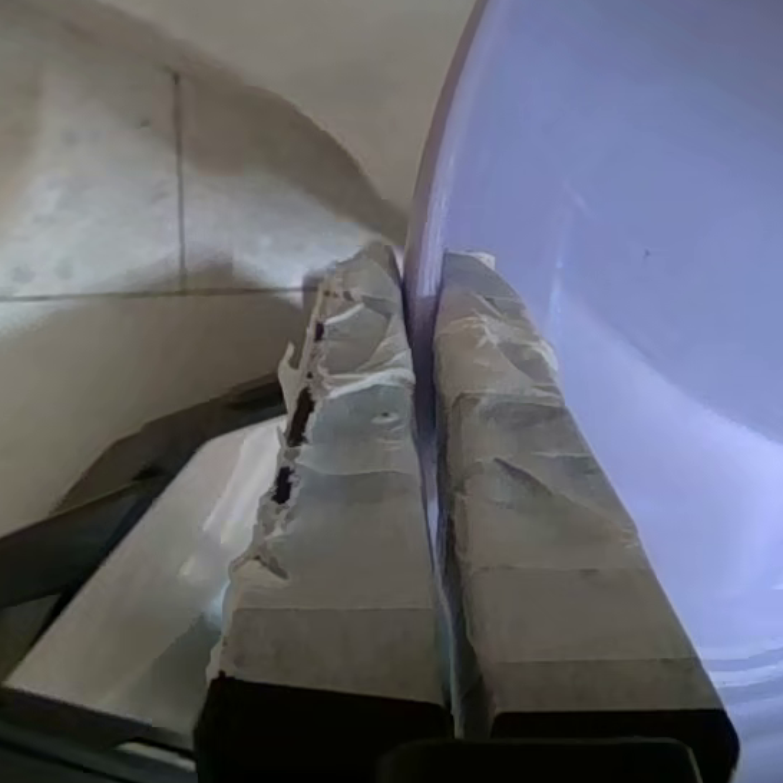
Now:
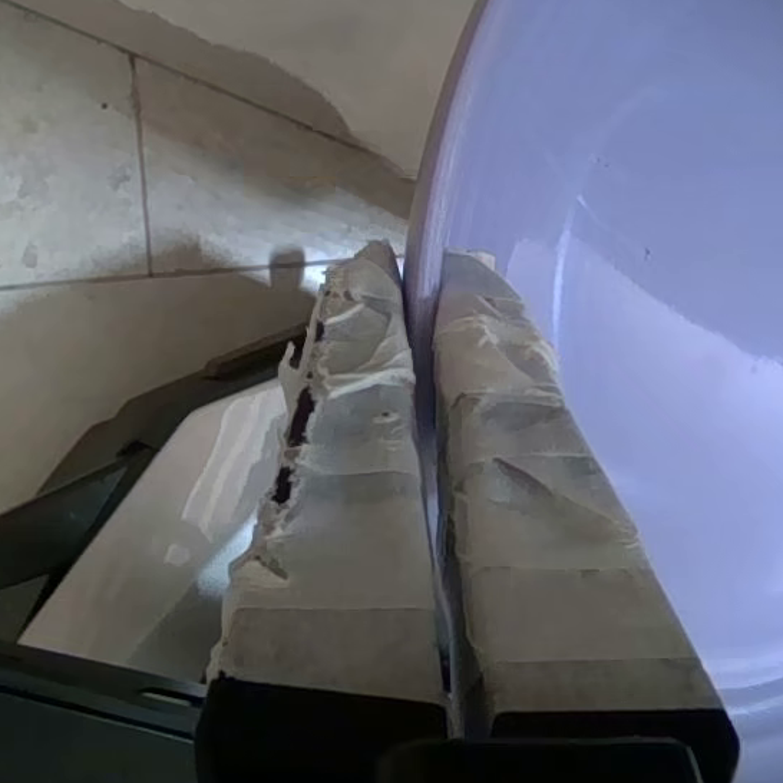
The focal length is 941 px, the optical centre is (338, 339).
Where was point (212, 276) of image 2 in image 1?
[244, 296]
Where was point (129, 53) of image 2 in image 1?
[173, 72]
